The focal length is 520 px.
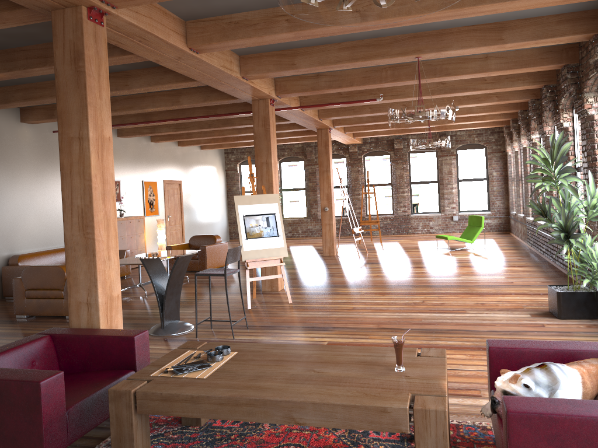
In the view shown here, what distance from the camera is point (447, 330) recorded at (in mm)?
5535

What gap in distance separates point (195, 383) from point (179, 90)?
6638 mm

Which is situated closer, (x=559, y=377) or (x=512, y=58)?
(x=559, y=377)

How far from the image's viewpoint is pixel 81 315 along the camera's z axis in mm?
4045

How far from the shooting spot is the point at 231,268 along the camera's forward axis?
11.3 metres

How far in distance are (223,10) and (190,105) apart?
12.3 feet

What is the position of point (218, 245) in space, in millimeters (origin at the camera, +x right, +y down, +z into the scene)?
(-1736, 971, 11104)

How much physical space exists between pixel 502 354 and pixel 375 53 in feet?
14.0

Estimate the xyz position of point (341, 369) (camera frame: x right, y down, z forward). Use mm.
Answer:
(239, 946, 2886)

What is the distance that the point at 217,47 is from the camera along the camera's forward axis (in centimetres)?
543

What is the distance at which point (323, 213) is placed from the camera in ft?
41.1

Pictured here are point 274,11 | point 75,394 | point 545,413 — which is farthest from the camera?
point 274,11

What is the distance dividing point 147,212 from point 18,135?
4.39 meters

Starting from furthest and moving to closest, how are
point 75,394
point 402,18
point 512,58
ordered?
point 512,58 > point 75,394 > point 402,18

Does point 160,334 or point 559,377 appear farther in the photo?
point 160,334

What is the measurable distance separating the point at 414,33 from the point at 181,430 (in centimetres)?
495

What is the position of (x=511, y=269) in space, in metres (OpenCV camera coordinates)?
(3.81, 1.24, 9.26)

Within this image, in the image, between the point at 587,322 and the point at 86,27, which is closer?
the point at 86,27

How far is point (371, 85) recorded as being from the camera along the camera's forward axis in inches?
307

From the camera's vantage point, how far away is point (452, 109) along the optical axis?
6020 millimetres

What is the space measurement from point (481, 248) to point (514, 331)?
7477 millimetres

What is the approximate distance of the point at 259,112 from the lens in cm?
826

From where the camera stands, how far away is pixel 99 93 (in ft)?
13.5
